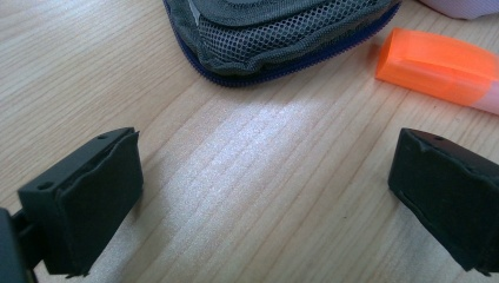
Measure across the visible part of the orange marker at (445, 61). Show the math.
Actual size ≈ 2.5 cm
Endpoints: (435, 97), (452, 37)
Size in the image = √((452 − 435)² + (97 − 37)²) = 62 px
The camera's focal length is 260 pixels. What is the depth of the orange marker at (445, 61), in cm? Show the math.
Distance = focal length × actual size ÷ size in the image = 260 × 2.5 ÷ 62 = 10.5 cm
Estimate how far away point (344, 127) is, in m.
0.106
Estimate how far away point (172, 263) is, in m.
0.086
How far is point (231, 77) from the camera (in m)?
0.110
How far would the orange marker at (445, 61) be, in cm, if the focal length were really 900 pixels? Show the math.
Distance = focal length × actual size ÷ size in the image = 900 × 2.5 ÷ 62 = 36.3 cm
